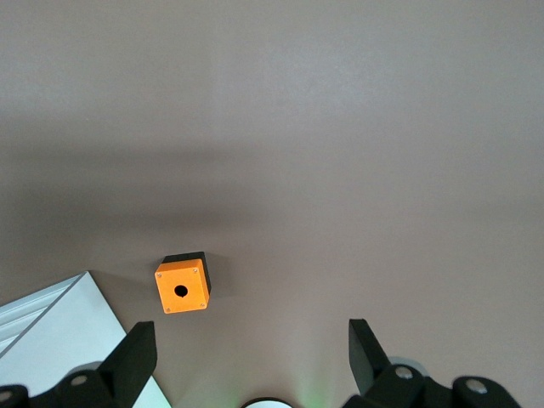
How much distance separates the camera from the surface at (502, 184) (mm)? Looking through the camera, the surface at (502, 184) is about 572 mm away.
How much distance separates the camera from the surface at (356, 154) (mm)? Looking through the camera, the surface at (356, 154) is about 549 mm away.
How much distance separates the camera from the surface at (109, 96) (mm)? Looking through the camera, the surface at (109, 96) is about 509 mm away.
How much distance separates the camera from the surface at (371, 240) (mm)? Looking through the camera, the surface at (371, 240) is about 593 mm away.
